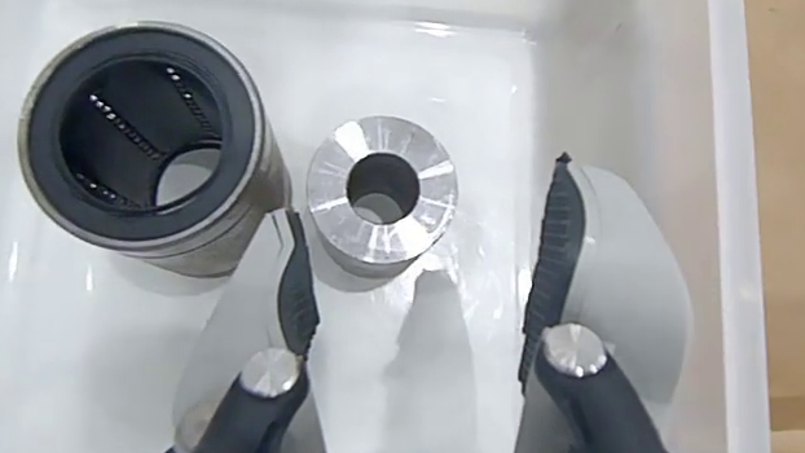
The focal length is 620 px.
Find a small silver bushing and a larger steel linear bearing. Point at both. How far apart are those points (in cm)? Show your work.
Small silver bushing: pixel (381, 197), depth ~ 17.7 cm
Larger steel linear bearing: pixel (141, 157), depth ~ 17.9 cm
Offset across the image ~ 7.0 cm
Depth offset = 17.9 - 17.7 = 0.2 cm
Distance = sqrt(offset across the image**2 + depth offset**2) = sqrt(7.0**2 + 0.2**2) = 7.0 cm
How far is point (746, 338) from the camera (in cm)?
11.6
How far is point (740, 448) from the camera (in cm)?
11.2
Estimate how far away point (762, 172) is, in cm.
22.7
